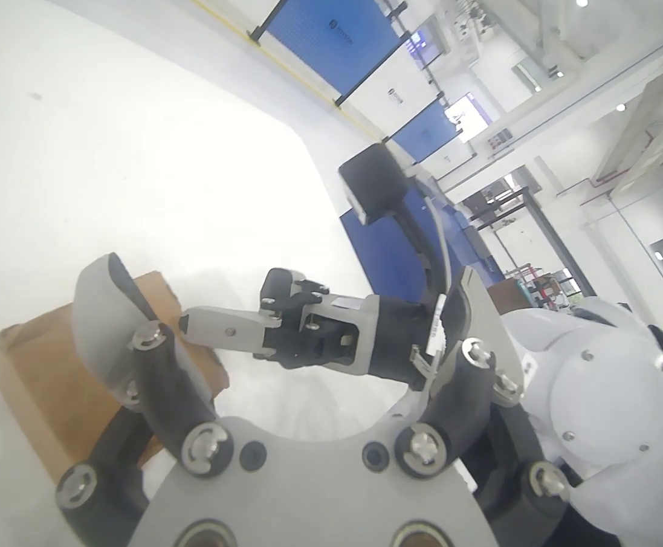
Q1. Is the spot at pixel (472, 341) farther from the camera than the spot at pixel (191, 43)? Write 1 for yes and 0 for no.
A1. 0

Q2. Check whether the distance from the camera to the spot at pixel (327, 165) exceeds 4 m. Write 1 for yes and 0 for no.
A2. 0

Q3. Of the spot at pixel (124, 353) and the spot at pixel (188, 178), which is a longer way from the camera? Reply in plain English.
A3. The spot at pixel (188, 178) is farther.

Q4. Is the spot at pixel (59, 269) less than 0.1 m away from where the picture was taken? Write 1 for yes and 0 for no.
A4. 0

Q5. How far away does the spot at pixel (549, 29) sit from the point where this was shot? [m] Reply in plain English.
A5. 4.432 m, roughly.

